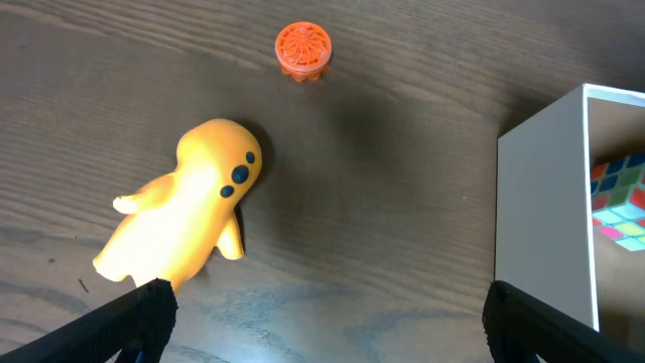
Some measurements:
<question>Approach-axis distance from fingertips to the yellow figure toy at (186, 206), please. [inches] Answer in a sentence.</question>
<answer>For the fingertips to be even with the yellow figure toy at (186, 206), the arm must advance 4.7 in.</answer>
<question>Estimate the distance from the fingertips to the cube at (620, 197). [inches] Answer in a sentence.</question>
<answer>The gap between the jaw tips and the cube at (620, 197) is about 11.1 in.</answer>
<question>I'm aiming for the yellow figure toy at (186, 206): left or right from here? Answer in a sentence.</question>
<answer>To center on the yellow figure toy at (186, 206), the arm must translate left.</answer>
